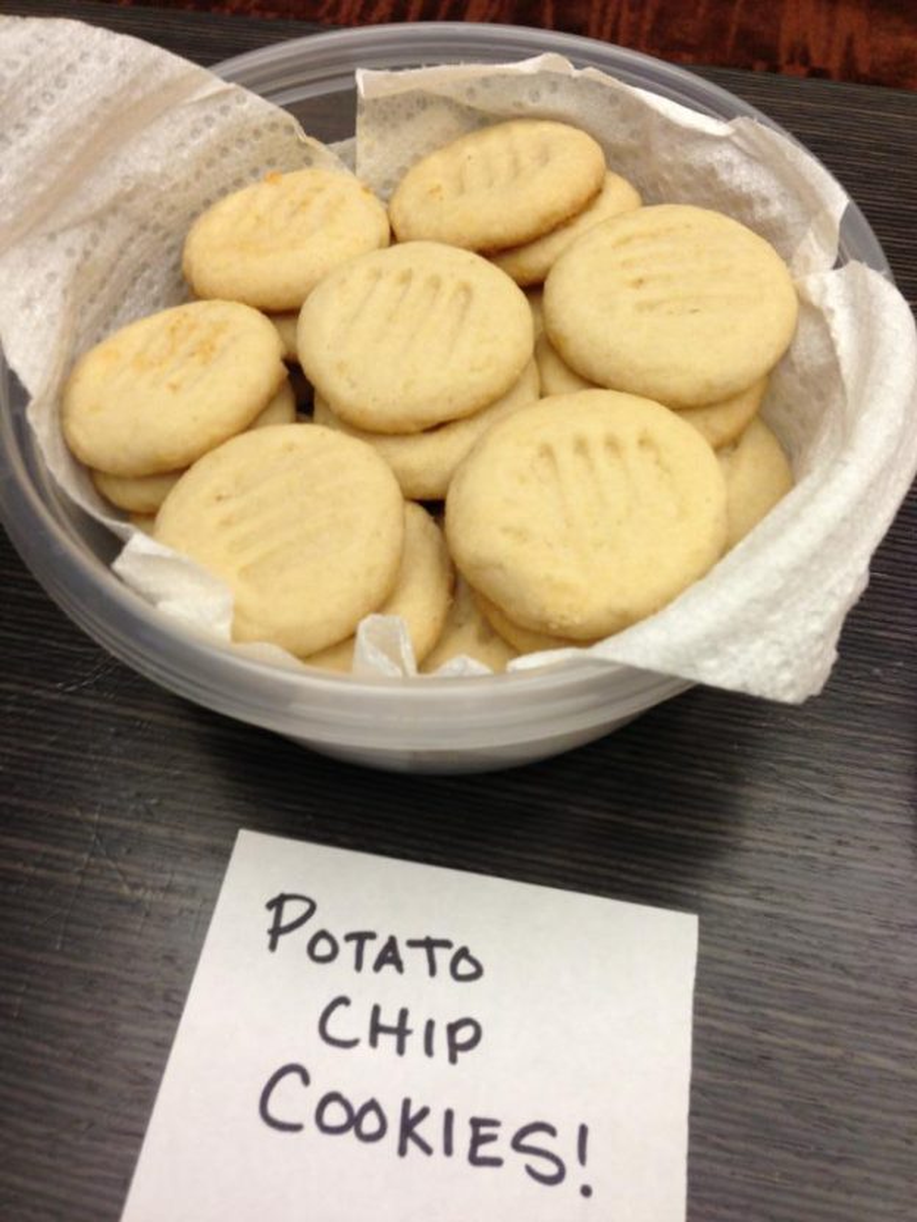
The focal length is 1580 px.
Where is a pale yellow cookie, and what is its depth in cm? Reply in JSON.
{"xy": [587, 511], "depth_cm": 30.4}
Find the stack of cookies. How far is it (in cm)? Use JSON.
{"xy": [451, 401], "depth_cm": 32.3}
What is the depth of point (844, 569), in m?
0.289
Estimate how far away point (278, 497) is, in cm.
31.6
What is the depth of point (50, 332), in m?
0.346
